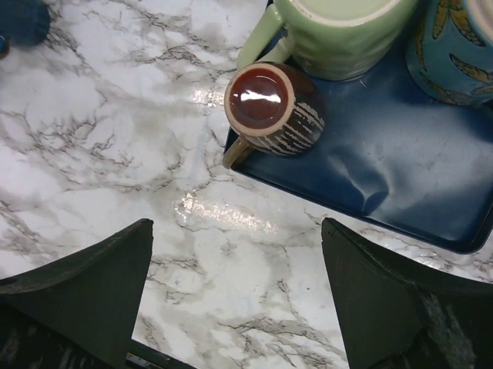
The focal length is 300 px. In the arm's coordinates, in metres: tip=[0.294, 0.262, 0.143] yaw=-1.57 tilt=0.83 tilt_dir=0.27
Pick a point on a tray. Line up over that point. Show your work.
Tray: at (399, 161)
Going straight down, the gripper lands at: (280, 196)
Offset right in the picture: about 0.095 m
Offset up in the picture: about 0.031 m
Picture right, in the arm's axes = (cos(yaw), sin(yaw)) = (cos(-1.57), sin(-1.57)) = (0.001, -1.000)
Picture up, in the arm's axes = (-sin(yaw), cos(yaw)) = (1.000, 0.001)
Move = offset right * picture right + offset up * picture up = 0.095 * (0.001, -1.000) + 0.031 * (1.000, 0.001) = (0.031, -0.095) m
Goal = tip + move = (0.294, 0.262) + (0.031, -0.095) = (0.325, 0.167) m
Distance to move = sqrt(0.031^2 + (-0.095)^2) = 0.100 m
Already lined up (within 0.02 m)? 0.100 >= 0.02, so no
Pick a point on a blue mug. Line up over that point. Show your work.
Blue mug: at (449, 55)
Going straight down, the gripper lands at: (280, 196)
Offset right in the picture: about 0.104 m
Offset up in the picture: about 0.087 m
Picture right, in the arm's axes = (cos(yaw), sin(yaw)) = (cos(-1.57), sin(-1.57)) = (0.001, -1.000)
Picture up, in the arm's axes = (-sin(yaw), cos(yaw)) = (1.000, 0.001)
Move = offset right * picture right + offset up * picture up = 0.104 * (0.001, -1.000) + 0.087 * (1.000, 0.001) = (0.087, -0.104) m
Goal = tip + move = (0.294, 0.262) + (0.087, -0.104) = (0.381, 0.158) m
Distance to move = sqrt(0.087^2 + (-0.104)^2) = 0.136 m
Already lined up (within 0.02 m)? 0.136 >= 0.02, so no
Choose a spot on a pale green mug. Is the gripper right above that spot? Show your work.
Pale green mug: at (336, 38)
Going straight down, the gripper lands at: (280, 196)
Offset right in the picture: about 0.046 m
Offset up in the picture: about 0.097 m
Picture right, in the arm's axes = (cos(yaw), sin(yaw)) = (cos(-1.57), sin(-1.57)) = (0.001, -1.000)
Picture up, in the arm's axes = (-sin(yaw), cos(yaw)) = (1.000, 0.001)
Move = offset right * picture right + offset up * picture up = 0.046 * (0.001, -1.000) + 0.097 * (1.000, 0.001) = (0.097, -0.046) m
Goal = tip + move = (0.294, 0.262) + (0.097, -0.046) = (0.391, 0.216) m
Distance to move = sqrt(0.097^2 + (-0.046)^2) = 0.107 m
Lined up (within 0.02 m)? 0.107 >= 0.02, so no
